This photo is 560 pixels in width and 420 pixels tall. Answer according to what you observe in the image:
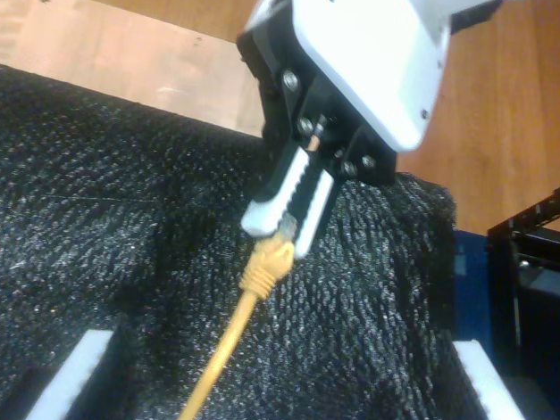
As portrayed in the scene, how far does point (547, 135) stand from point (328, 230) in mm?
1938

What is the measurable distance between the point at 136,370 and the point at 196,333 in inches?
2.31

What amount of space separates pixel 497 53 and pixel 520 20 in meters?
0.275

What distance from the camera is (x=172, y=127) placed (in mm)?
547

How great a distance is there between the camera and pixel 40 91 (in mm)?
514

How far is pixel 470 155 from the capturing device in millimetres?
2008

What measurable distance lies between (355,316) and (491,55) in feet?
6.695

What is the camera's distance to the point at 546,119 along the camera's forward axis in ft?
7.263

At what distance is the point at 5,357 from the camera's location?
1.431ft

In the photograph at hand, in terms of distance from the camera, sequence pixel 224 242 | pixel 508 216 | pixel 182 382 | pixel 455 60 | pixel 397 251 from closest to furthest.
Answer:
pixel 182 382
pixel 224 242
pixel 397 251
pixel 508 216
pixel 455 60

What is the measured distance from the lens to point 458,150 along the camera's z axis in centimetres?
200.0

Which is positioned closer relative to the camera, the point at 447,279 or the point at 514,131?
the point at 447,279

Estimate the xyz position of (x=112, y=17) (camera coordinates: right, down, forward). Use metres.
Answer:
(-0.218, -0.252, 0.716)

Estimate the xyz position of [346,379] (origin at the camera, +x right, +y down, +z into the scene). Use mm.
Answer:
(64, 161, 518)

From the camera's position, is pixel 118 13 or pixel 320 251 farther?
pixel 118 13

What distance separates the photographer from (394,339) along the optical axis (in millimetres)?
548

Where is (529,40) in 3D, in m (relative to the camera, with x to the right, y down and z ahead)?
(1.087, -0.741, 2.376)

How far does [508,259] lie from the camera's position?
655 mm

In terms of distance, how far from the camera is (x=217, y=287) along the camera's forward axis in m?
0.507

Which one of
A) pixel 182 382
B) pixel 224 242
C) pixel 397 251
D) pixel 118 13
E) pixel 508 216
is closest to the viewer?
pixel 182 382

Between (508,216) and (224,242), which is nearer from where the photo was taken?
(224,242)

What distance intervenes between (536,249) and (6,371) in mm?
581

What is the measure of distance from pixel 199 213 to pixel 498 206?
1.679 m
